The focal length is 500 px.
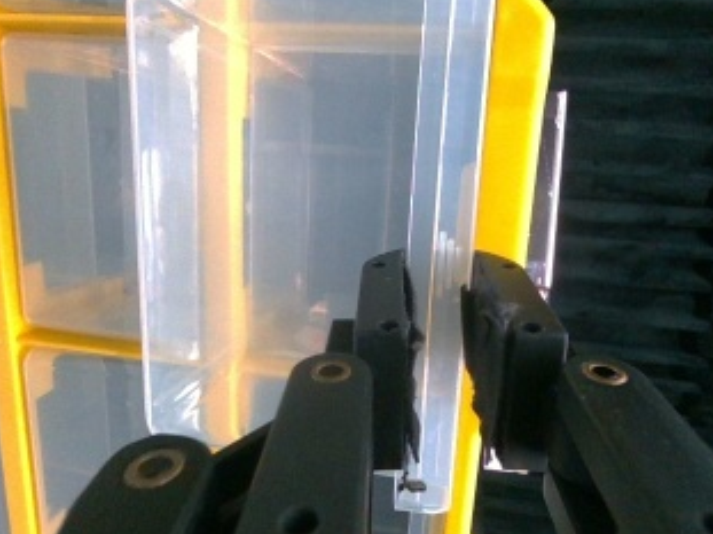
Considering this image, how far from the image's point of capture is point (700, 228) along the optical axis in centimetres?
191.5

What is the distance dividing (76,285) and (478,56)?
0.176m

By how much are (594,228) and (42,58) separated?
213.6cm

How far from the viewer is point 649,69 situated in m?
1.917

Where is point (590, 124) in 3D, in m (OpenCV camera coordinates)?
(0.964, -0.585, 1.983)

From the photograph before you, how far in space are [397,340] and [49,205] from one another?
177 mm

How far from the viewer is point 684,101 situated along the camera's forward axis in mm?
1897

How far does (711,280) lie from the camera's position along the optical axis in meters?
1.928

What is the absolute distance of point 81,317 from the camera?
0.677 feet

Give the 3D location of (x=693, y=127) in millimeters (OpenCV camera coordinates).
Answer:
(1349, -560, 1895)

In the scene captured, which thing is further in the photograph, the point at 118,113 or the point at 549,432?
the point at 118,113

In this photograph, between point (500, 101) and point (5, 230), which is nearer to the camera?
point (500, 101)

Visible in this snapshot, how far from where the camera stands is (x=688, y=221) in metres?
1.917

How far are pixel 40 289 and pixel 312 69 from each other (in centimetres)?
14.1

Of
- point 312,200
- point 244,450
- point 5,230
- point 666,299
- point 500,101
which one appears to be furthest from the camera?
point 666,299

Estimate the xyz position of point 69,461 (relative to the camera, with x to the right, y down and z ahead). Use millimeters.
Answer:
(-123, 84, 223)

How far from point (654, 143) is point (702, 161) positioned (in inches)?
7.89

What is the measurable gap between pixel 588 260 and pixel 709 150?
635 mm

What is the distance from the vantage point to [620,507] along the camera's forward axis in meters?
0.051

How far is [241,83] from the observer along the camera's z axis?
0.574ft

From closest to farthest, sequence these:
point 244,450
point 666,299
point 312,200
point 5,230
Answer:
point 244,450, point 312,200, point 5,230, point 666,299

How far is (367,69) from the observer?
16.4 centimetres

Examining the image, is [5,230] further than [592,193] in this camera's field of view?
No
